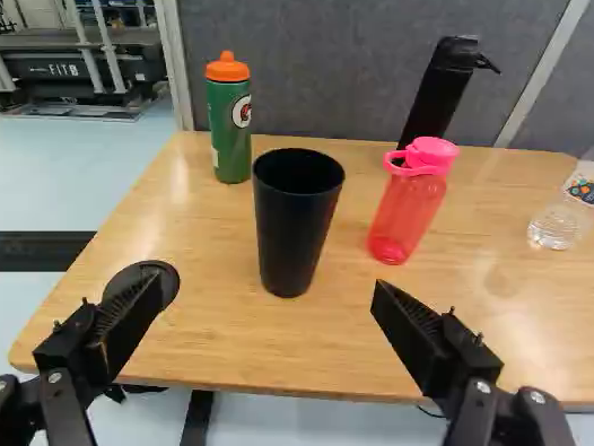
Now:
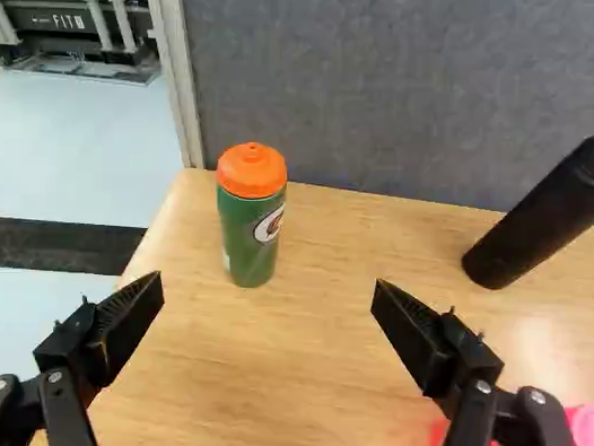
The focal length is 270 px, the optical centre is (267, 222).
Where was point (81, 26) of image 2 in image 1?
[75, 73]
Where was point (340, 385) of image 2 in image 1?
hidden
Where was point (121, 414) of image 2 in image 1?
[143, 245]
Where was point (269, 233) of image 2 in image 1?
[242, 119]
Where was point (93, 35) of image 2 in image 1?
[86, 80]
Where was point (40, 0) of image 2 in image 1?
[37, 52]
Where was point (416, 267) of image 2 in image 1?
[357, 171]
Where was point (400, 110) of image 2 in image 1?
[332, 67]
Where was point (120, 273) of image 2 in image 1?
hidden
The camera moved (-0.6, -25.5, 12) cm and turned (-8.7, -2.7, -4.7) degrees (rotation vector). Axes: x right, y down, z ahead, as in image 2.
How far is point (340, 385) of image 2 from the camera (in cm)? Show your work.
Match in image 1: hidden, so can't triangulate
Depth by eye ≈ 32.4 cm
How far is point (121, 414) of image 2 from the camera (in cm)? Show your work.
Match in image 1: (143, 245)
Lens distortion: small
Without the rotation = (143, 245) rotated by (8.7, 2.7, 4.7) degrees = (158, 194)
Disparity in y = 194 - 414 = -220 px
Pixels from centre = 194 - 222 = -28 px
Depth = (focal length · move down - pixels from centre · move ahead) / disparity = (270 · (-25.5) - (-28) · 12) / (-220) = (-6885 - (-336)) / (-220) = -6549 / (-220) = 29.8 cm
